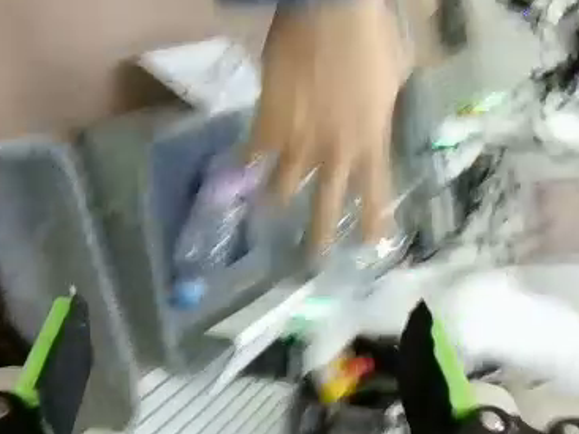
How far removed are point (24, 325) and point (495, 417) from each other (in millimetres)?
409

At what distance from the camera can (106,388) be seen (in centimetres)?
42.2

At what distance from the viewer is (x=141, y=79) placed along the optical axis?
57.6 cm

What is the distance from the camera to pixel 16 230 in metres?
0.415

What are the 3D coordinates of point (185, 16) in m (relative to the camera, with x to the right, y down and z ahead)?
(-0.122, -0.243, 0.654)

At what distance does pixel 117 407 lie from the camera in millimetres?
417

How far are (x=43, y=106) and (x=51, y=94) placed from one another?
16mm

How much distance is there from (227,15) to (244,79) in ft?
0.493

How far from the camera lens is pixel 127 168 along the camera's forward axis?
0.450m

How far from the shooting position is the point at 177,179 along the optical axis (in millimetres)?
609

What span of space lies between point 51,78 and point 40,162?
12.7 cm

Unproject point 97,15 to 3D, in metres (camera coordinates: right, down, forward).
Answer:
(-0.190, -0.204, 0.527)

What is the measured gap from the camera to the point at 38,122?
45.8 centimetres

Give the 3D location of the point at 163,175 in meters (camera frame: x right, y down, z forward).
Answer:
(-0.131, -0.044, 0.584)

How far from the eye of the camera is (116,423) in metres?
0.414

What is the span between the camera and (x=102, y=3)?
1.752 ft

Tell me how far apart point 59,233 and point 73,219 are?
0.022m
